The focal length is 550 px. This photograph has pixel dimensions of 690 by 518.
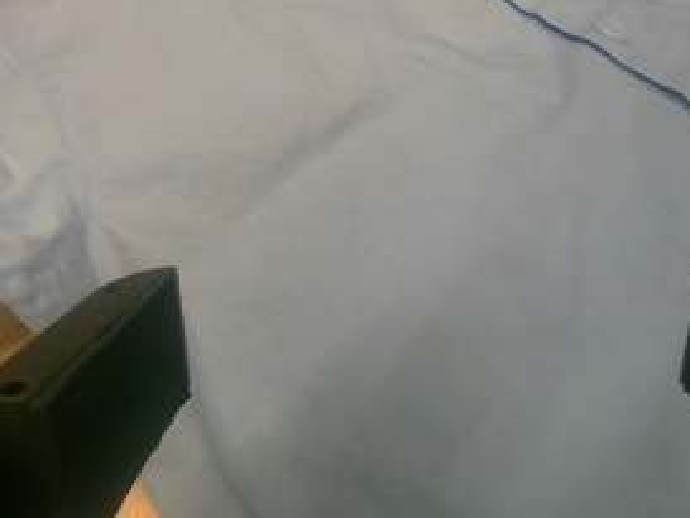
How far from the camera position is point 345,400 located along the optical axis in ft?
0.514

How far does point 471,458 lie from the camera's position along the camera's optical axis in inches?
5.82

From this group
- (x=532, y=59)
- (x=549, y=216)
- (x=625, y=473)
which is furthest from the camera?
(x=532, y=59)

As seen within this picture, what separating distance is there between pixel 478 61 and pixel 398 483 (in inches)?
6.37

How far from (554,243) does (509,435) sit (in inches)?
2.52

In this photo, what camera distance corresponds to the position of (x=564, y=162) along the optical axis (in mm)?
191

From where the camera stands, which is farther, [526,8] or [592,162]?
[526,8]

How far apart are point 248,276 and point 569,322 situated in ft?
0.329

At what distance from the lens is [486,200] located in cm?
18.4

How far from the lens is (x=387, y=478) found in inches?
5.82

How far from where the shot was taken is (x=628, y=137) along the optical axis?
194mm

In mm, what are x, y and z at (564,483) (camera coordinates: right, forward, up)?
(58, 141, -59)

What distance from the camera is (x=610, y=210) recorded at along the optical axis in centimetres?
18.0

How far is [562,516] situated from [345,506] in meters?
0.056

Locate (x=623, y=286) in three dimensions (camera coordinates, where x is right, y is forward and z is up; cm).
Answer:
(8.7, 16.6, -0.9)

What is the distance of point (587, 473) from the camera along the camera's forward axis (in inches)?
5.59

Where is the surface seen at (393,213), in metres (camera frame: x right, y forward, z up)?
(0.016, 0.184, 0.015)

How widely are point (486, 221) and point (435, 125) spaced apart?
4.5 centimetres

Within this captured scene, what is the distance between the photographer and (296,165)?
0.194 metres

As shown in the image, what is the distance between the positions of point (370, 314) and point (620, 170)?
0.104m

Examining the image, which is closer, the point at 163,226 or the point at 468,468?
the point at 468,468

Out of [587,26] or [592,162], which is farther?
[587,26]

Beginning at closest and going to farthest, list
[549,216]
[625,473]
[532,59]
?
[625,473]
[549,216]
[532,59]
